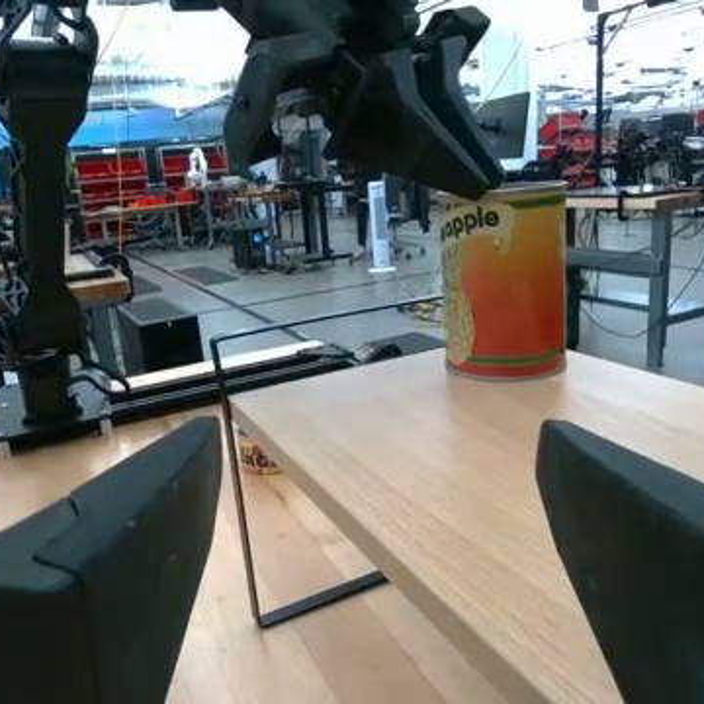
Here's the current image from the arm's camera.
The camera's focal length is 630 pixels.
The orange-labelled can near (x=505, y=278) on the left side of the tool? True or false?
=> false
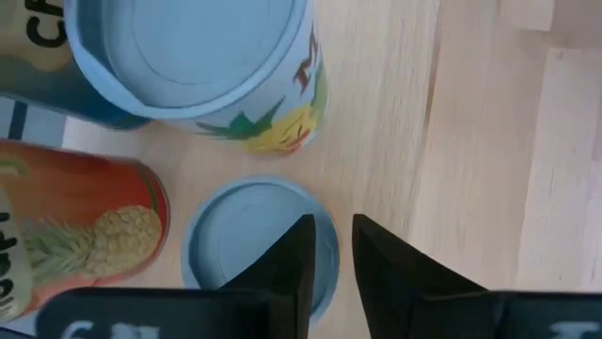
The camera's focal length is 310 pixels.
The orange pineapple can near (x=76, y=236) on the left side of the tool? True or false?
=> true
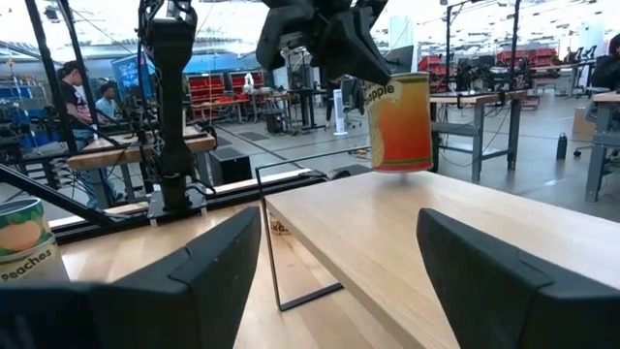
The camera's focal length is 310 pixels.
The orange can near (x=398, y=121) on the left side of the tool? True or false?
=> false
